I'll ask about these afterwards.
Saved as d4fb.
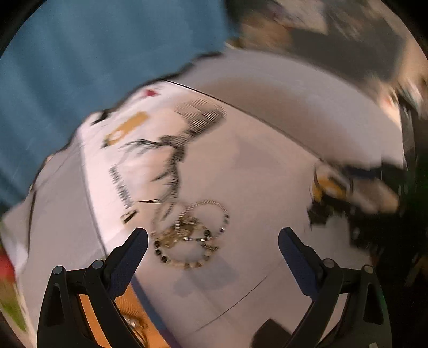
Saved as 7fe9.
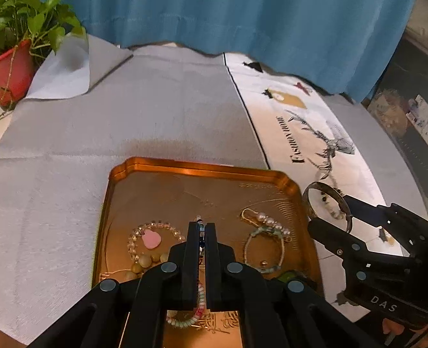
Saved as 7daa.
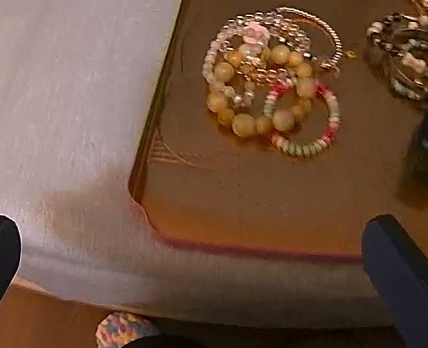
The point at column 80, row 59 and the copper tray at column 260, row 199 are 16.0cm apart.
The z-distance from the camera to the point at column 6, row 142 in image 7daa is 24.1cm.
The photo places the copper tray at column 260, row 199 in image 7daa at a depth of 22.3cm.
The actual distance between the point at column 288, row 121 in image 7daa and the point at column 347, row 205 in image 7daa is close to 6.0cm.
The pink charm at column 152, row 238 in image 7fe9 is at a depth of 19.3cm.
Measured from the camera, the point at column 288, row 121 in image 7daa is 23.4cm away.
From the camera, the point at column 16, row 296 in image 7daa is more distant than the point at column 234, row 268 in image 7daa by 49.7cm.
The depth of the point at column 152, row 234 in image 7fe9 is 19.5cm.
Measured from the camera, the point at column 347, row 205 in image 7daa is 22.0cm away.
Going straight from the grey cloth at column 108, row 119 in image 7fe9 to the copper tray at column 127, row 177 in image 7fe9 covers 12.7cm.
